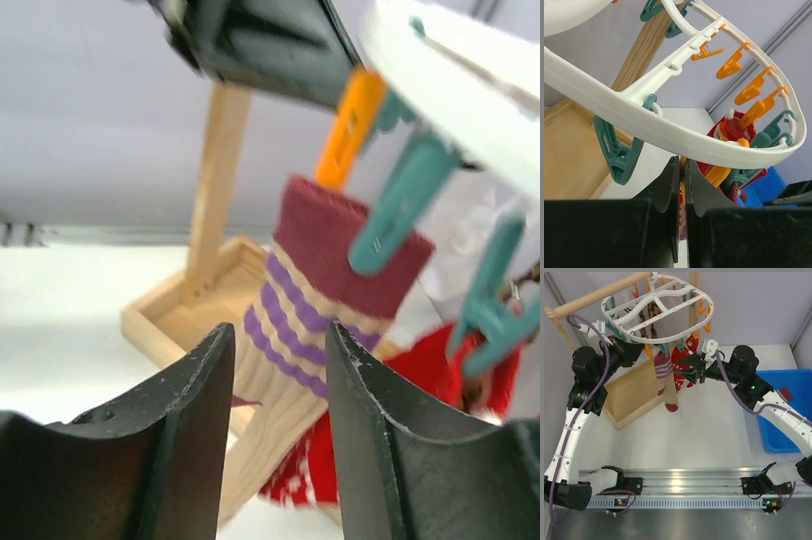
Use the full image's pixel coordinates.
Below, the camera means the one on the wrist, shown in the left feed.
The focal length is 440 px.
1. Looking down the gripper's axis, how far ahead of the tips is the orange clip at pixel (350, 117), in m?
About 0.092 meters
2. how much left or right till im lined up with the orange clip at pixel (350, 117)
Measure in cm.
Right 2.9 centimeters
